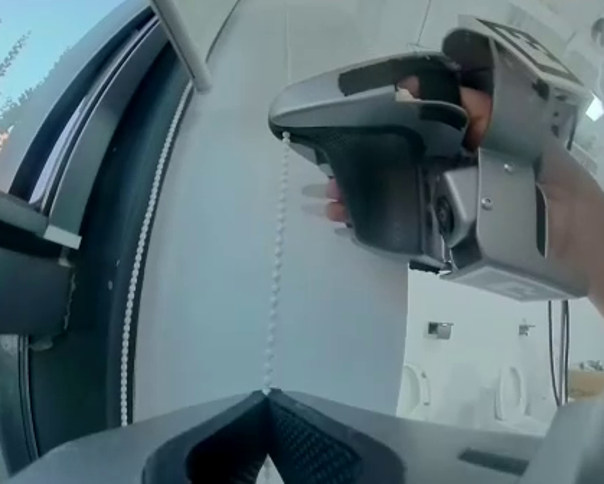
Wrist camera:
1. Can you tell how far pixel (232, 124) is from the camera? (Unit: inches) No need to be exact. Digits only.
9
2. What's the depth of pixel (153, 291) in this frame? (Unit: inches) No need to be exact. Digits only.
6
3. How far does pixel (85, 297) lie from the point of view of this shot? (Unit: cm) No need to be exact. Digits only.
12
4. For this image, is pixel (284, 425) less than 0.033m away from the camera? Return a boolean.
false
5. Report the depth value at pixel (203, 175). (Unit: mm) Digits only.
199
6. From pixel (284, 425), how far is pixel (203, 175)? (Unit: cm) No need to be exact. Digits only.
21
